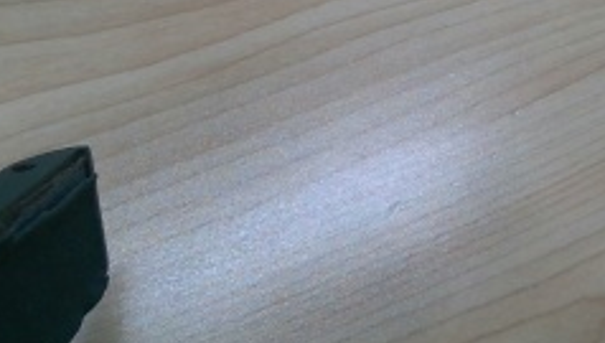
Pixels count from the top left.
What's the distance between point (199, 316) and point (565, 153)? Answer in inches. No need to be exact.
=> 4 in
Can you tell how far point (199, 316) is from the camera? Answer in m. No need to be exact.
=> 0.11 m
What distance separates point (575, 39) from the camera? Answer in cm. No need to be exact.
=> 17 cm
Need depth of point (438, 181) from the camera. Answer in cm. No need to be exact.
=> 14 cm
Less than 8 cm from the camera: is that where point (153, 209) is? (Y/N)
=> N
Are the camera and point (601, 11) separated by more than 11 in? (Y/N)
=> N
